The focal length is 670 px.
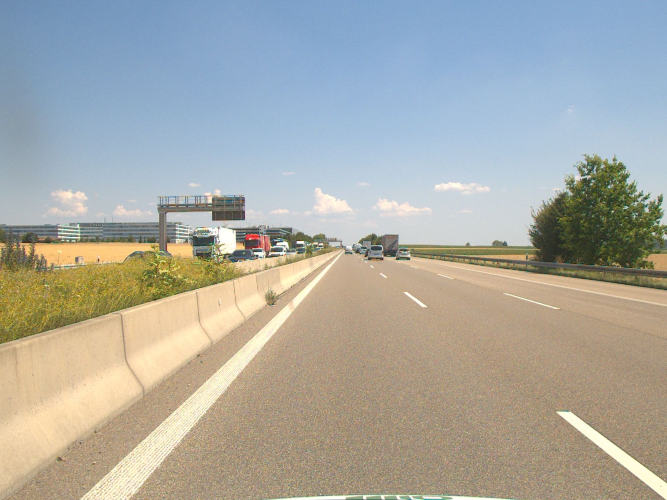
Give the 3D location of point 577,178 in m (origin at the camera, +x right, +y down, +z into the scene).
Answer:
(16.75, -4.66, 45.41)

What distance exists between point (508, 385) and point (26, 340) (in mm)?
5039

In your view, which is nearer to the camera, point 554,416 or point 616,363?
point 554,416

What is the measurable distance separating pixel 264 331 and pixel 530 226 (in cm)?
4971

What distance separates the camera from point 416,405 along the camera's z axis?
6.57 meters

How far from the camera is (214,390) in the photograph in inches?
288

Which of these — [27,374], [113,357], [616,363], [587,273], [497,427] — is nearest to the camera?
[27,374]

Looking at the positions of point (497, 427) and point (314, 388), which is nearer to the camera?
point (497, 427)

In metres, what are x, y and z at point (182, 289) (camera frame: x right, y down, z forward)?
(-2.31, 0.58, 10.41)

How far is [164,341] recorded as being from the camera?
27.3 ft

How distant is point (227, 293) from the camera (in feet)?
42.6

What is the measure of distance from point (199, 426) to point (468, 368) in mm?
3913

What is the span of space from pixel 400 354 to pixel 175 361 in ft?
10.7

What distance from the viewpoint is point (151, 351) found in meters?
7.75

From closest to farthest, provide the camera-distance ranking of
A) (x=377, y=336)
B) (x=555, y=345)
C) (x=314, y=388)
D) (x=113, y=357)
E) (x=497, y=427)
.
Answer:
(x=497, y=427), (x=113, y=357), (x=314, y=388), (x=555, y=345), (x=377, y=336)

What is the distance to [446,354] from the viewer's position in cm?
972

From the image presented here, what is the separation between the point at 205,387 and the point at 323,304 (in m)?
11.0

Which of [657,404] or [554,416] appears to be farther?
[657,404]

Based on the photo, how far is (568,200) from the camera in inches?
1918

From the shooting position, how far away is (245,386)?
756cm

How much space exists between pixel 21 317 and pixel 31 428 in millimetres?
827

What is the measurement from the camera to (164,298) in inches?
357

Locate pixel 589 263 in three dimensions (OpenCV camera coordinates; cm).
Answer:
(1764, 86, 4576)
